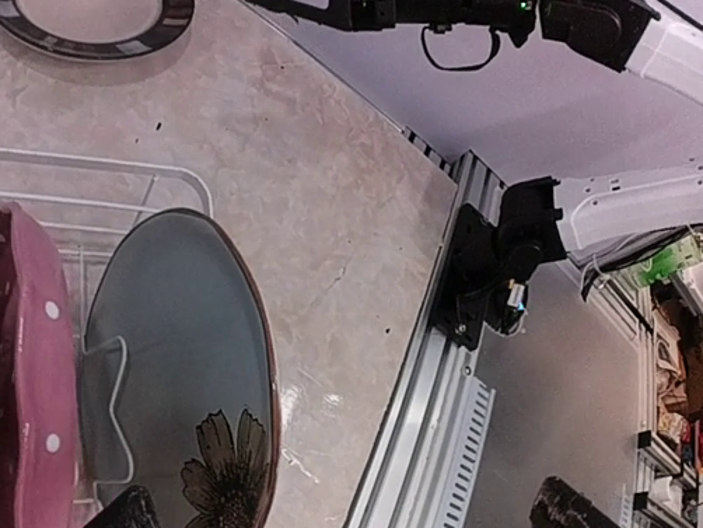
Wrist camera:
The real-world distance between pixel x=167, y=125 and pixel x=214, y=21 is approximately 0.179 m.
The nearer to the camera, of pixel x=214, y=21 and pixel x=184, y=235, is pixel x=184, y=235.
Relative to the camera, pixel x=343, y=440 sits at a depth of 0.406 m.
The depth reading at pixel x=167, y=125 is 0.426 m.
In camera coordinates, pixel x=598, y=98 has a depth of 0.598 m.
